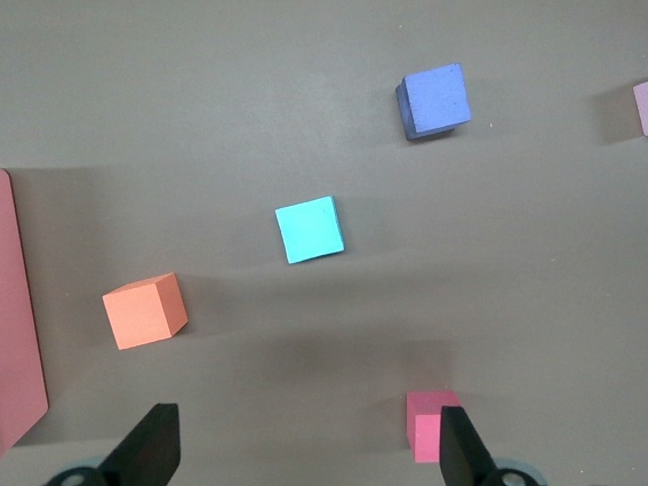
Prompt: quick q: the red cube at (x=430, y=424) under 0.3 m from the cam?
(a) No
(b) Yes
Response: a

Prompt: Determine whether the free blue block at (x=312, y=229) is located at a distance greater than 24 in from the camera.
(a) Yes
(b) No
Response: b

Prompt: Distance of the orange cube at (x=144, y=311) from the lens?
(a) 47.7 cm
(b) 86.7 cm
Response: a

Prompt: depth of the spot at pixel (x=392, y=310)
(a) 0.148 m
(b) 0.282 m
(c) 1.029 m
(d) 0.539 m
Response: d

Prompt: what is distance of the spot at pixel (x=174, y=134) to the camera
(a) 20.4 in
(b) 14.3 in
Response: a

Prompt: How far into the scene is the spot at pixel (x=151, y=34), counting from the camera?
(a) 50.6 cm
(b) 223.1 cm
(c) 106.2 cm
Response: a

